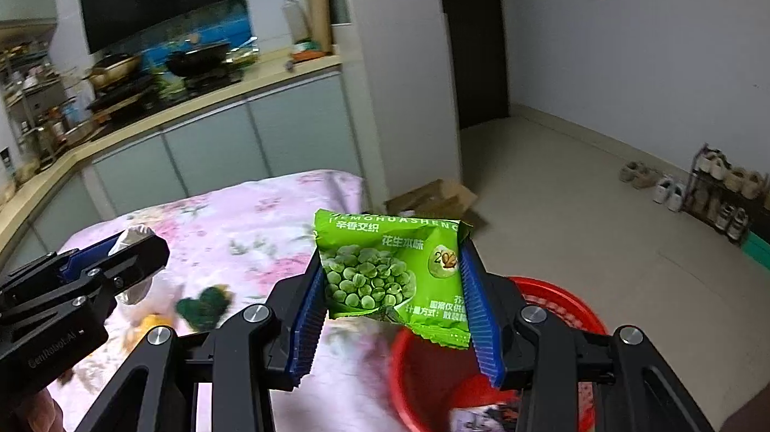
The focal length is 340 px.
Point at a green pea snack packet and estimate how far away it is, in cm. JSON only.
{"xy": [394, 269], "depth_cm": 10.5}
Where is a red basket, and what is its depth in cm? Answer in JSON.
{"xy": [433, 378], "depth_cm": 33.9}
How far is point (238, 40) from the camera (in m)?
1.51
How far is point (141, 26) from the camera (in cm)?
116.5
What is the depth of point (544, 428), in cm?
4.1
